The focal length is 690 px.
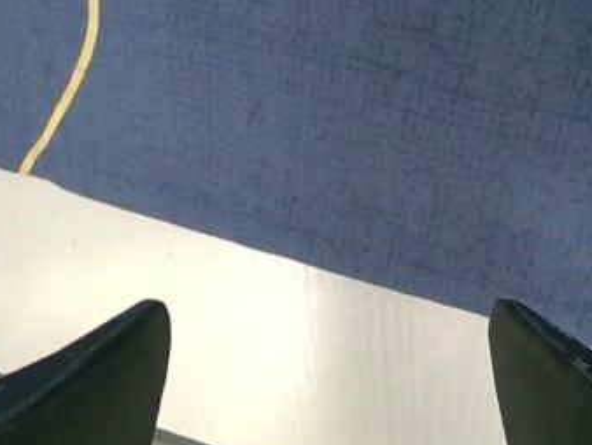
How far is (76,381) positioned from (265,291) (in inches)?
7.27

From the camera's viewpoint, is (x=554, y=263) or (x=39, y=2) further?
(x=39, y=2)

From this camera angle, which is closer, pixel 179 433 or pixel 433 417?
pixel 433 417

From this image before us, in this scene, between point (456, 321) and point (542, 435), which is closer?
point (542, 435)

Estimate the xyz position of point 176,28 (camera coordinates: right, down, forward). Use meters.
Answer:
(-0.038, -0.062, 0.222)

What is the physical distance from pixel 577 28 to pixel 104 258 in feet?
0.730

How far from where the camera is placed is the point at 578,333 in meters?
0.218

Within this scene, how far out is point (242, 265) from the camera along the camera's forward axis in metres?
0.277

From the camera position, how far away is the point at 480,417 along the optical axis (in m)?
0.273

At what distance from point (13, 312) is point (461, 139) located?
10.78 inches

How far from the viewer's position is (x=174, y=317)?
1.043 feet

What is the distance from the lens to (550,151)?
0.625 ft

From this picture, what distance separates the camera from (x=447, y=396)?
0.900ft

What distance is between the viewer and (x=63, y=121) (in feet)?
0.877

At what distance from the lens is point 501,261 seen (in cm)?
21.7

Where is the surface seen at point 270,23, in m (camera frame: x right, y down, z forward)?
(-0.007, -0.059, 0.206)

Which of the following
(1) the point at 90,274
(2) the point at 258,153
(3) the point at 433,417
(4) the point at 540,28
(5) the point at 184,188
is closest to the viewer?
(4) the point at 540,28

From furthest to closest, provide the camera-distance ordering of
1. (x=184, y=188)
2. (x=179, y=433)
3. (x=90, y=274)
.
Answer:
1. (x=179, y=433)
2. (x=90, y=274)
3. (x=184, y=188)

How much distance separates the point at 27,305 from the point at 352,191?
0.215 meters

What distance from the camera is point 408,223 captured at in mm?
226

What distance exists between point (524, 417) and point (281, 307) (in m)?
0.171

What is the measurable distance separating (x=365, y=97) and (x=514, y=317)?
0.325 feet

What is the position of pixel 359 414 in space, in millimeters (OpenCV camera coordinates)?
(29, 85, 304)
